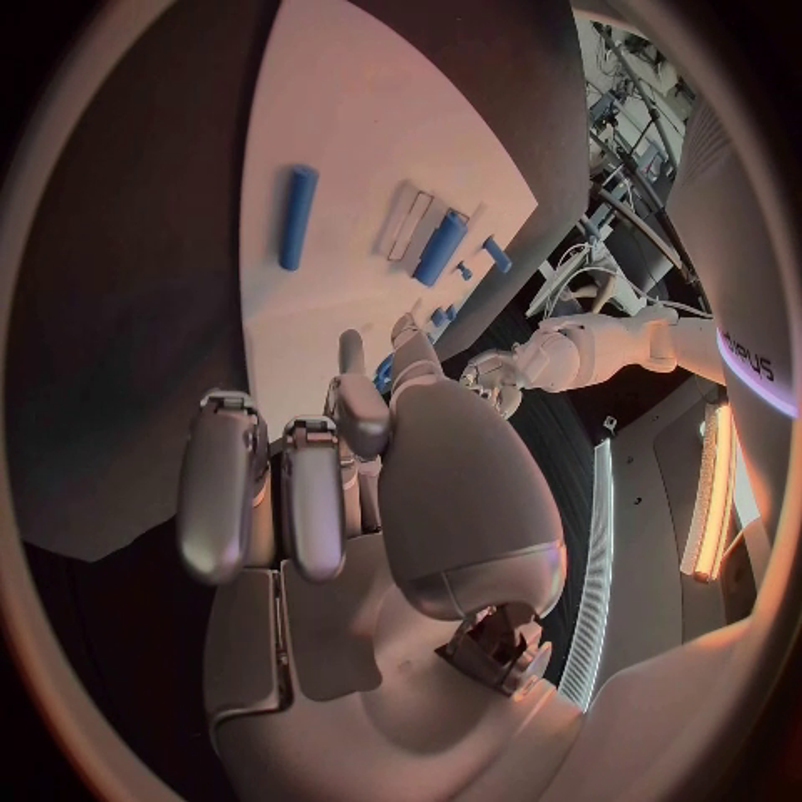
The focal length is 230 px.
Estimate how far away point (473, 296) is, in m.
0.430
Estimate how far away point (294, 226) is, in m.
0.099
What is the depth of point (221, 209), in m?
0.078
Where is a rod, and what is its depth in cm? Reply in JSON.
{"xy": [294, 219], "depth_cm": 9.6}
